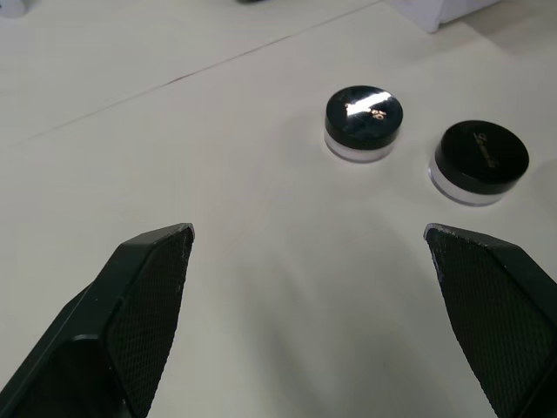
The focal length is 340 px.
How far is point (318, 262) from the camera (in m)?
0.201
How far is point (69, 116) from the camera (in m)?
0.302
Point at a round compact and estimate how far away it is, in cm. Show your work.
Location: (364, 115)
Endpoints: (361, 162), (365, 86)
Apparent size = sqrt((365 - 361)**2 + (162 - 86)**2) = 76 px
Real size ~ 5.6 cm
Depth = focal length * real size / apparent size = 340 * 5.6 / 76 = 25.1 cm
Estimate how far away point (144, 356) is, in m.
0.067
